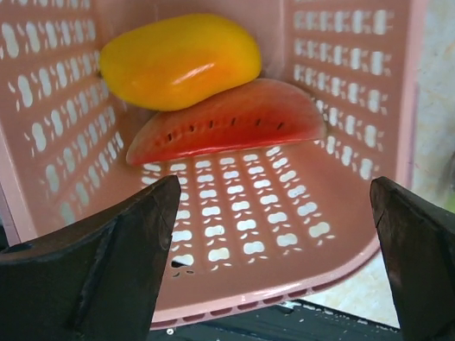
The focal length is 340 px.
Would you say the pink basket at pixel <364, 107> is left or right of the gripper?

right

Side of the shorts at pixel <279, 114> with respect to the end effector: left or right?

not visible

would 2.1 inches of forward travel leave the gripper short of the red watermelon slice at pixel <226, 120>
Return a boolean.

true

